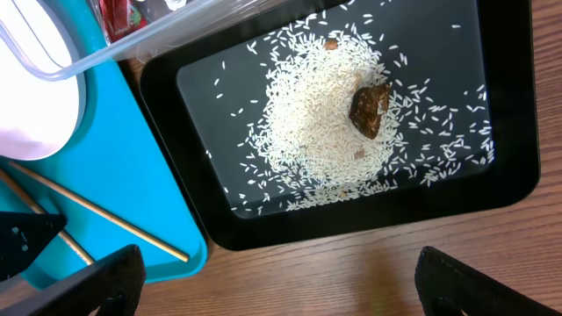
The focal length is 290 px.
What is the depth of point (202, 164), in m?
0.285
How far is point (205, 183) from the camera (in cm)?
28.7
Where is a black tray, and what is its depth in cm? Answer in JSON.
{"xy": [496, 185], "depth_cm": 23.4}
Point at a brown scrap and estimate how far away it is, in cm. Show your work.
Position in the image: (371, 97)
Opposite edges: (359, 130), (377, 86)
Apparent size = √((377 - 359)² + (130 - 86)²) = 48 px
Actual size ≈ 3.6 cm
Distance from the camera = focal length × actual size / apparent size = 290 × 3.6 / 48 = 21.8 cm
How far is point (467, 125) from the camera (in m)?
0.231
